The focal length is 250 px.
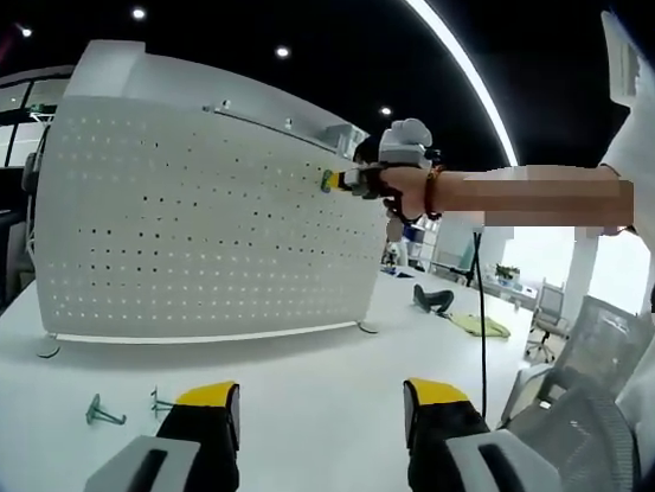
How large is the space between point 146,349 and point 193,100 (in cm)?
281.2

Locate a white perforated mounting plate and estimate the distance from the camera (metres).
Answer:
(194,225), 0.336 metres

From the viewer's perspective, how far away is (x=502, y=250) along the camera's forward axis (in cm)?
457.8

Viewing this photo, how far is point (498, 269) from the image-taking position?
131.72 inches

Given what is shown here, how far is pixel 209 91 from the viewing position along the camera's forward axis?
7.255 feet

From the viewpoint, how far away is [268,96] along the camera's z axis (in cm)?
268.9

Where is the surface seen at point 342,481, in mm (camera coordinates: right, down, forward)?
(19, 236, 168)

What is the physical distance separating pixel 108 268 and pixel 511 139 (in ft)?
12.35

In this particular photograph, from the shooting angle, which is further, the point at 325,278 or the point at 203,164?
the point at 325,278

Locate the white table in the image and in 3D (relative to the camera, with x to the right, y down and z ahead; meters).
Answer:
(312, 379), at (-0.023, 0.209, 0.352)

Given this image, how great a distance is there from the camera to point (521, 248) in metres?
4.24

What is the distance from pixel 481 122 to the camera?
286.7cm

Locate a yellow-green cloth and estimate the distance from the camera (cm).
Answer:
(475, 330), 71.1 cm

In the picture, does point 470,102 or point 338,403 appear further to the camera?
point 470,102

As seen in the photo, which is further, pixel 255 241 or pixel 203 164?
pixel 255 241

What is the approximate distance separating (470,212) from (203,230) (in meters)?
0.37

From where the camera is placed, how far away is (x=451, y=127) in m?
3.35

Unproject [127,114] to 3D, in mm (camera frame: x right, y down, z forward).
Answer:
(-273, -192, 228)

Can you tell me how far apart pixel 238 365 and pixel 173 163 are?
320mm

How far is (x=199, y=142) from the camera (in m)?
0.31

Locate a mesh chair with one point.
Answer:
[578, 391]
